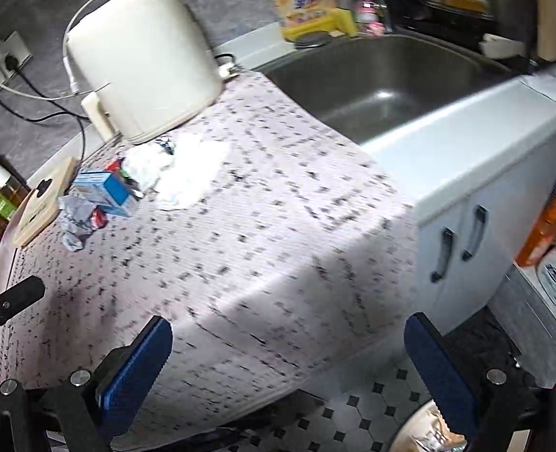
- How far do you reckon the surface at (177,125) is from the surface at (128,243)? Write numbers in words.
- Twenty-four centimetres.
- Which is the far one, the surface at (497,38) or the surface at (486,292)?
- The surface at (486,292).
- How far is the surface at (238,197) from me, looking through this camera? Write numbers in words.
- Thirty centimetres.
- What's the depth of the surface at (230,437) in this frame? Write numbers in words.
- Sixty-seven centimetres.
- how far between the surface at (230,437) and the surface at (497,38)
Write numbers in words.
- One hundred four centimetres.
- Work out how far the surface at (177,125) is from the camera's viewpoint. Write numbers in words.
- Forty-seven centimetres.
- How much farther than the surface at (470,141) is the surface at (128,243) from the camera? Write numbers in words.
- Seven centimetres.
